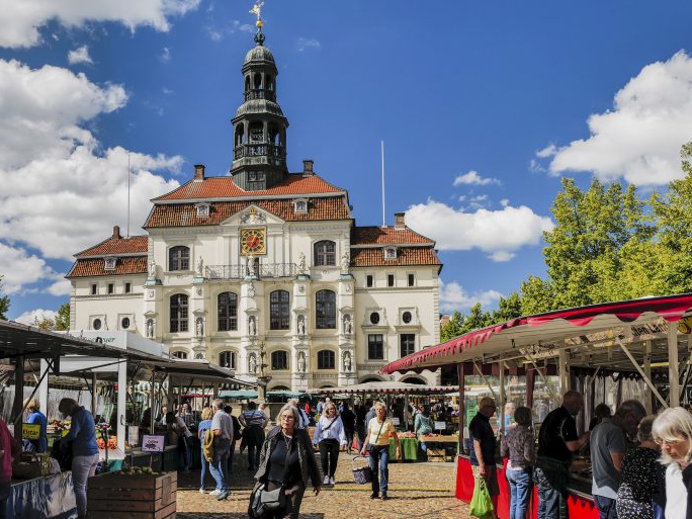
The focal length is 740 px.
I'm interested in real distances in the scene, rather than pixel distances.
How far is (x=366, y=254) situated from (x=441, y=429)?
102ft

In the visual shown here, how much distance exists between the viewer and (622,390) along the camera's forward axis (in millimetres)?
22319

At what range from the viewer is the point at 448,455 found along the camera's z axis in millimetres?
22290

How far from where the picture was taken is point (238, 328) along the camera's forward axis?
53700mm

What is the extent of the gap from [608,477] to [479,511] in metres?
3.44

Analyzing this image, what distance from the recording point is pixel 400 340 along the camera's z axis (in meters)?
54.3

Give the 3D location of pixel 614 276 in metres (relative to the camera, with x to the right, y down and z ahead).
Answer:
(12.35, 0.83, 35.16)

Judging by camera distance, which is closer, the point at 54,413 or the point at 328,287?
the point at 54,413

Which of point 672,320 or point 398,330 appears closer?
point 672,320

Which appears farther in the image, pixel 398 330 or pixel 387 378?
pixel 398 330

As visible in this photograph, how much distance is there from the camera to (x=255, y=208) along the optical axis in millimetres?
54414

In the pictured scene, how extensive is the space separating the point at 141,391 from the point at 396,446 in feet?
36.3

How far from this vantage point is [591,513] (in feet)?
23.1

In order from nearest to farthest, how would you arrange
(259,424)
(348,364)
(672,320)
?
1. (672,320)
2. (259,424)
3. (348,364)

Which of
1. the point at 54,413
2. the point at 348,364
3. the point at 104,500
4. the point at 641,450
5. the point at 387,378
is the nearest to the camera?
the point at 641,450

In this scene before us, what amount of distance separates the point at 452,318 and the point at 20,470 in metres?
60.2

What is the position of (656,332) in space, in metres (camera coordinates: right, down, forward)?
(3.43, 0.82, 8.45)

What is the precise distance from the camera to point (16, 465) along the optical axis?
27.0 ft

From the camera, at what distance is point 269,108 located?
57179 millimetres

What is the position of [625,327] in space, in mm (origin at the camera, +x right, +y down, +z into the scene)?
(3047, 750, 8302)

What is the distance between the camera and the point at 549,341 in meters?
10.6

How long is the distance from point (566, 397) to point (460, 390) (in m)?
6.83

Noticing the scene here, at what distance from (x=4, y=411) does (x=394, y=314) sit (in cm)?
3992
